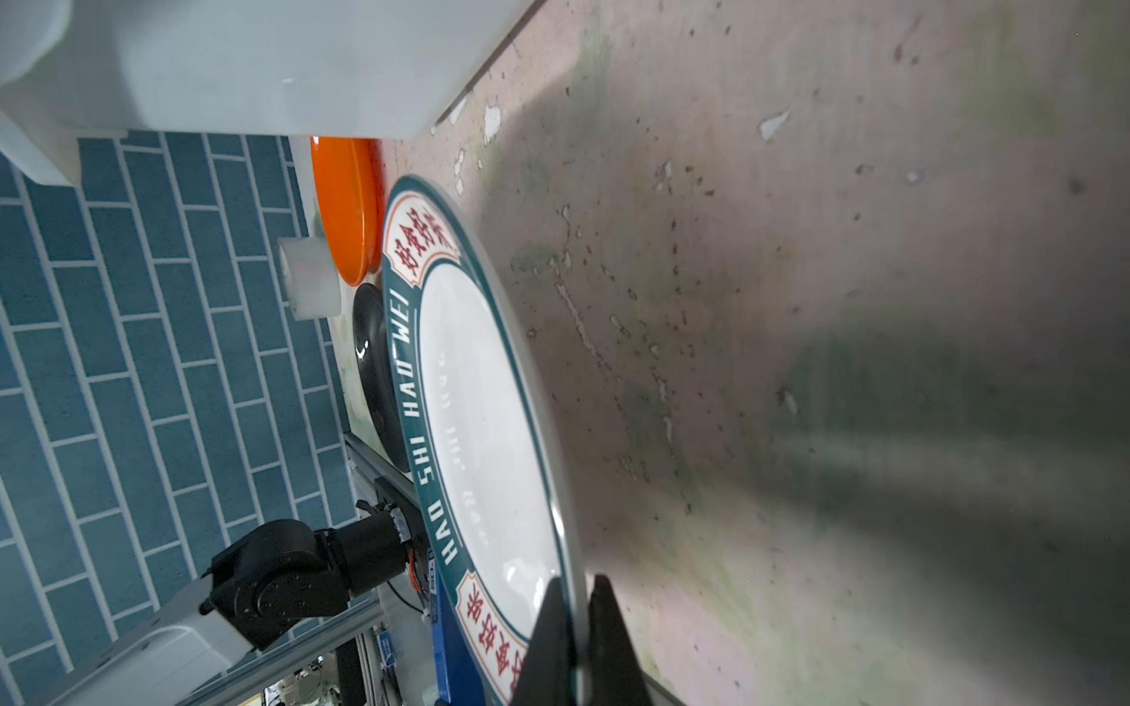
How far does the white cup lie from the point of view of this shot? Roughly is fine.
46 cm
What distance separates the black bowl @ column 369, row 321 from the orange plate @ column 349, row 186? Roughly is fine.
11 cm
